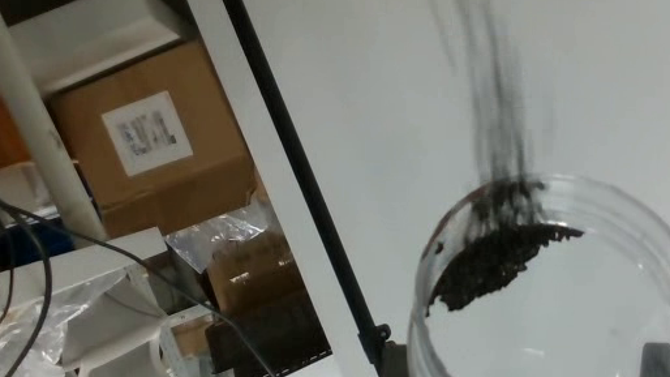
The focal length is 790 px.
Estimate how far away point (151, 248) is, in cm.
92.6
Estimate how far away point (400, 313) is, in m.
1.060
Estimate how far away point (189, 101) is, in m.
1.083
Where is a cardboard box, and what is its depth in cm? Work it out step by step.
Pixel: (153, 136)
Opposite edges: (124, 70), (188, 225)
Apparent size = sqrt((188 - 124)^2 + (225 - 70)^2) = 168 px
Actual size ≈ 22.4 cm
Distance = focal length * actual size / apparent size = 790 * 22.4 / 168 = 105.3 cm
